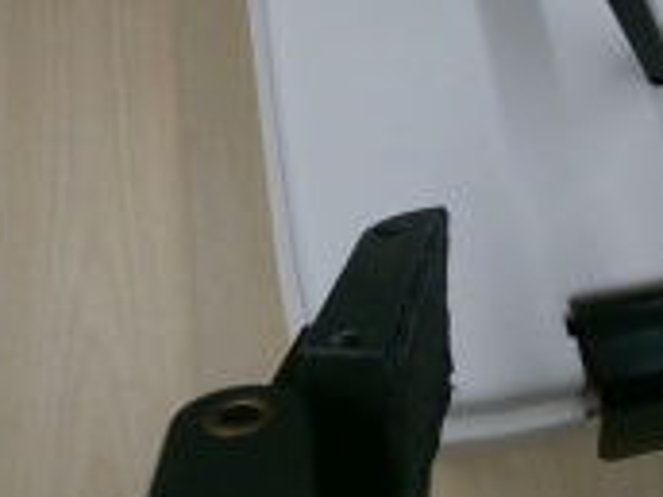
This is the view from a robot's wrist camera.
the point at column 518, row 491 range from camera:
28.9 centimeters.
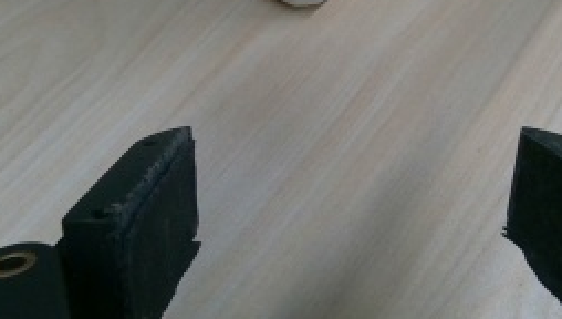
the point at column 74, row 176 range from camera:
16.3 centimeters.
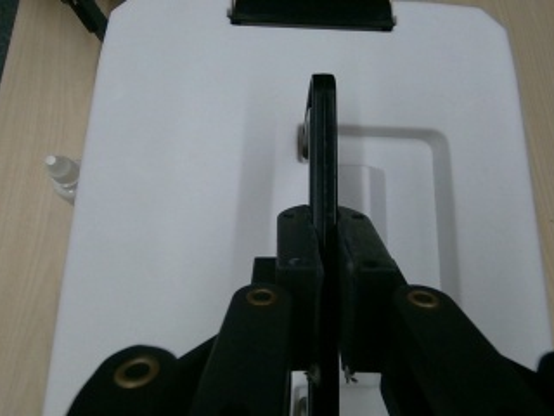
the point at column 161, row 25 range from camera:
15.7 centimeters.
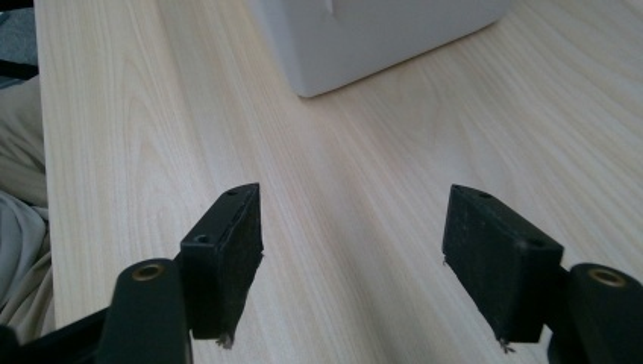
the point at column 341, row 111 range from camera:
21.4 centimeters.
